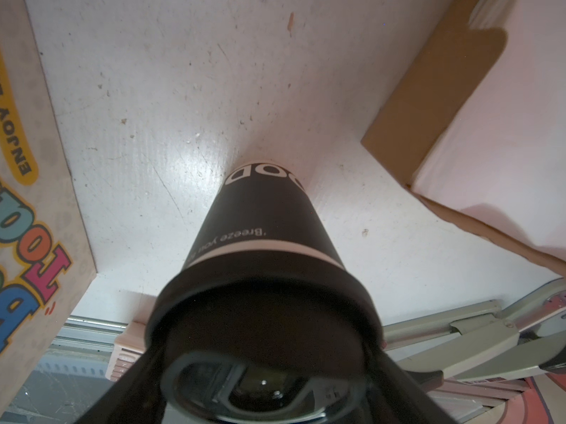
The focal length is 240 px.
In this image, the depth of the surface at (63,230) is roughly 15.6 cm.
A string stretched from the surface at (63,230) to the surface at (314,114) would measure 19.0 cm.
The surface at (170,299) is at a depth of 6.9 cm.
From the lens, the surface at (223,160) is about 16.3 cm away.
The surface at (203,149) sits 15.8 cm from the camera.
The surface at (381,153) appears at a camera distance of 14.3 cm.
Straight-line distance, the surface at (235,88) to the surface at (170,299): 11.8 cm.
